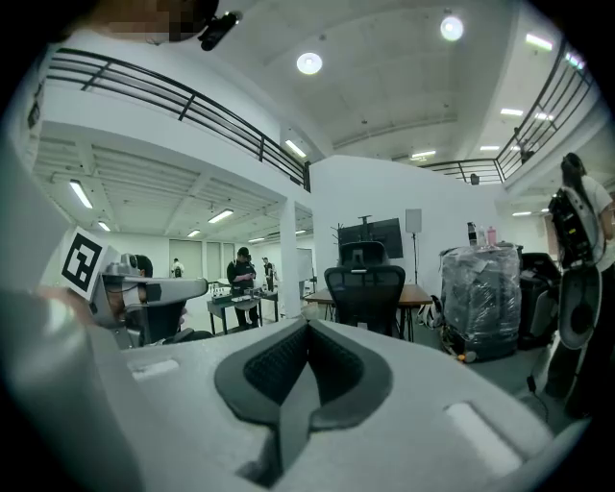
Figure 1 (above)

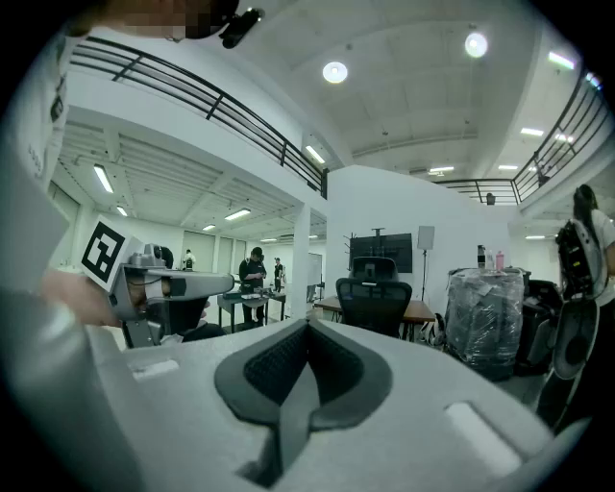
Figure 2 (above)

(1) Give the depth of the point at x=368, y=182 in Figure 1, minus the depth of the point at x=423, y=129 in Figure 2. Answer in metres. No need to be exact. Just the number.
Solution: -1.0
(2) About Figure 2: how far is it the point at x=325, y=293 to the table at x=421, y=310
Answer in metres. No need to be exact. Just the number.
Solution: 2.4
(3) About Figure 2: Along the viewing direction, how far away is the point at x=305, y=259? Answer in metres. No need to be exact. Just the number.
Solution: 2.8
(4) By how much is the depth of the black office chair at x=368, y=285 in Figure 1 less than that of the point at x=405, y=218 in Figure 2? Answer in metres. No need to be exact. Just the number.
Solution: 1.7
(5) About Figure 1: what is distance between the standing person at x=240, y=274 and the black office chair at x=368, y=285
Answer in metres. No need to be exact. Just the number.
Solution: 2.2
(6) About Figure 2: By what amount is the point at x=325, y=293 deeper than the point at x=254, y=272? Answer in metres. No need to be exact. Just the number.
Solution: 0.9
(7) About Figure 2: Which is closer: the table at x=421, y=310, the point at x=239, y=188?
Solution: table at x=421, y=310
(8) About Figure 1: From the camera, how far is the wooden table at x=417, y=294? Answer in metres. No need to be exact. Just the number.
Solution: 1.0
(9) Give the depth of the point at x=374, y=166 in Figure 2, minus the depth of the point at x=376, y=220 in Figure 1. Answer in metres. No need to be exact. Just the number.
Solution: 3.7
